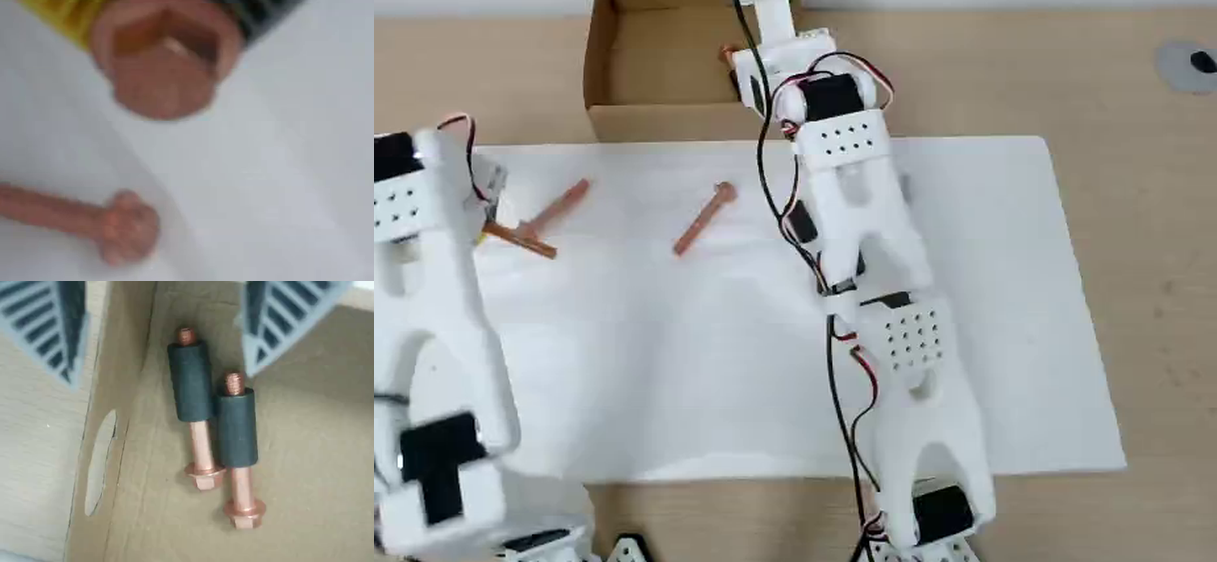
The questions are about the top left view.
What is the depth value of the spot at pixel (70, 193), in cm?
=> I'd estimate 21.2 cm.
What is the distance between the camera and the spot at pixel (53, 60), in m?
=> Its depth is about 0.194 m.
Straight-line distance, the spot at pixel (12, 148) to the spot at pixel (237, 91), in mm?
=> I get 131 mm.
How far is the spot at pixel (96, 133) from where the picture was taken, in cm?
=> Around 20.8 cm.
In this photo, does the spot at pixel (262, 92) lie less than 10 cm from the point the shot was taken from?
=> no
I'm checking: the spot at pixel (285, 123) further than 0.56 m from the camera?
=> no
